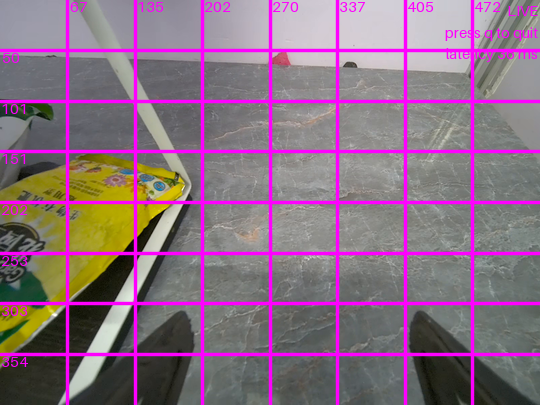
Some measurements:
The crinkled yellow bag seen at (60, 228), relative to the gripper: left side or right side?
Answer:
Left, judging by the image.
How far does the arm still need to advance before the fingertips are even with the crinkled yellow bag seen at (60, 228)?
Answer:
57 millimeters more.
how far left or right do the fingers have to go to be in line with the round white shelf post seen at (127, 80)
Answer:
103 millimeters left.
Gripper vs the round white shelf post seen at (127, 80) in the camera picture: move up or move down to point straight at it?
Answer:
It has to go up to point at the round white shelf post seen at (127, 80).
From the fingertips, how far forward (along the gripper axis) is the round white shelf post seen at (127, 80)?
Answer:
86 millimeters or so.
